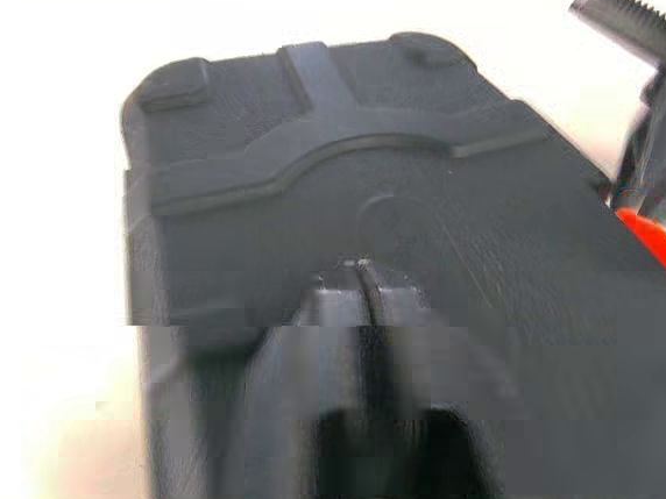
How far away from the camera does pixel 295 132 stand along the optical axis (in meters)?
0.153

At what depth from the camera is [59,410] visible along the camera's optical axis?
0.379 feet

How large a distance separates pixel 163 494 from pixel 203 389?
0.024m

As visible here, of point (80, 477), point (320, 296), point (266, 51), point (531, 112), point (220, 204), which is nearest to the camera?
point (320, 296)

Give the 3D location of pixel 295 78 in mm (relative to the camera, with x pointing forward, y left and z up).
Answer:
(174, 14, 65)

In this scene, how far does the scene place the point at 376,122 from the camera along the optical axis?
15.8 cm

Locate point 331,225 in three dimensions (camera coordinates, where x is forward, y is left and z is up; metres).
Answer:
(0.128, 0.001, 0.007)

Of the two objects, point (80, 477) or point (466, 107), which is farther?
point (466, 107)

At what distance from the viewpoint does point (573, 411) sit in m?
0.101

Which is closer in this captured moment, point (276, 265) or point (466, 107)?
point (276, 265)

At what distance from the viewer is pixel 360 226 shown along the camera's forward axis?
0.423ft

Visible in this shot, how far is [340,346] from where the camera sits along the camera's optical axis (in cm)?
6.7

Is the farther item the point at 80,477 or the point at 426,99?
the point at 426,99

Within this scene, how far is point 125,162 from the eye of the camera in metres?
0.175

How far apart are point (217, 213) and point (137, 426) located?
5.9 cm

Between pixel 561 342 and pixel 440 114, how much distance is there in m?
0.090

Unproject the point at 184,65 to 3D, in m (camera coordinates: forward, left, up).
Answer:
(0.175, 0.057, 0.071)

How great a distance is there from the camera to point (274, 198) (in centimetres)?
13.3

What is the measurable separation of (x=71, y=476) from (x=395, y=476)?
8.7cm

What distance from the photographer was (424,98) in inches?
6.68

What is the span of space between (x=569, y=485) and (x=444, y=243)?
6.3 centimetres

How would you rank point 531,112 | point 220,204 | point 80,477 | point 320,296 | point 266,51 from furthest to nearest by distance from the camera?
point 266,51 > point 531,112 > point 220,204 > point 80,477 > point 320,296
